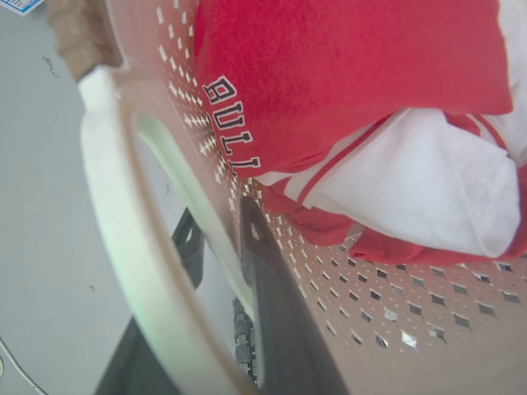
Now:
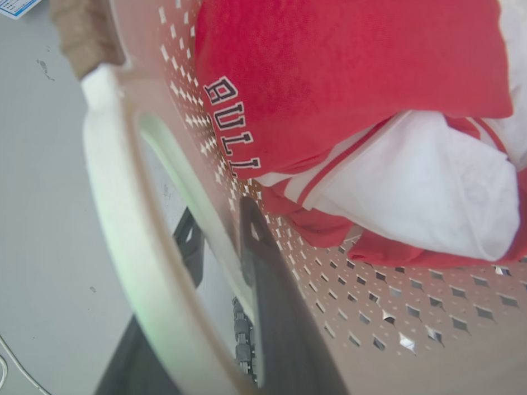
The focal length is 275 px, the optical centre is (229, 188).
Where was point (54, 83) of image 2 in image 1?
[57, 81]
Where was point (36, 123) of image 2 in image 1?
[38, 121]
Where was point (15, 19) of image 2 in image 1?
[22, 16]
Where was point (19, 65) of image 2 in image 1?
[23, 62]
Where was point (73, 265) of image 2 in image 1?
[72, 263]
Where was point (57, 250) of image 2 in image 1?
[56, 248]
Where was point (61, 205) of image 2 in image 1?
[61, 202]
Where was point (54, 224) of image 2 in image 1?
[54, 222]
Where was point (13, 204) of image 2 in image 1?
[13, 201]
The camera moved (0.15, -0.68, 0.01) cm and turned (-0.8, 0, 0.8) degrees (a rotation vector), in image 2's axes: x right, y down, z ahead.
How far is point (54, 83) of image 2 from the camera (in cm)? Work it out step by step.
Same point in image 1: (57, 81)
Lens distortion: small
With the camera's turn undone = (57, 81) rotated by (0.8, 0, -0.8) degrees = (55, 79)
Shift in y = 79 - 83 = -4 px, too small to triangulate
Depth by eye ≈ 46.5 cm
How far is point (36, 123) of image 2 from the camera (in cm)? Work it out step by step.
Same point in image 1: (38, 121)
Lens distortion: small
With the camera's turn undone = (38, 121) rotated by (0.8, 0, -0.8) degrees = (36, 120)
Shift in y = 120 - 123 = -3 px, too small to triangulate
Depth by eye ≈ 48.2 cm
